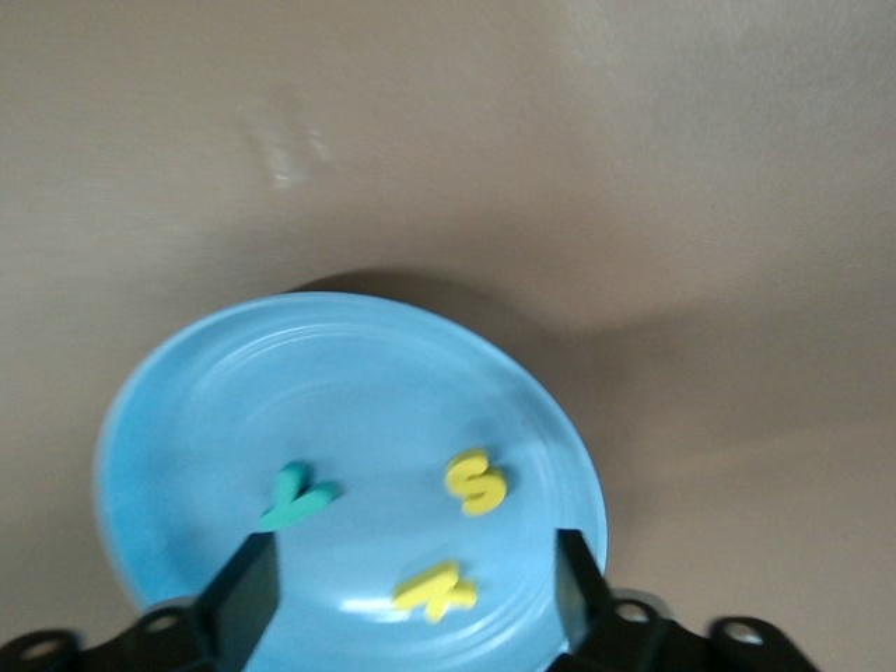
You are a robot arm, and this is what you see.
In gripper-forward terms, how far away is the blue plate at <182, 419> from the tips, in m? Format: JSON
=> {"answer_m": 0.050}
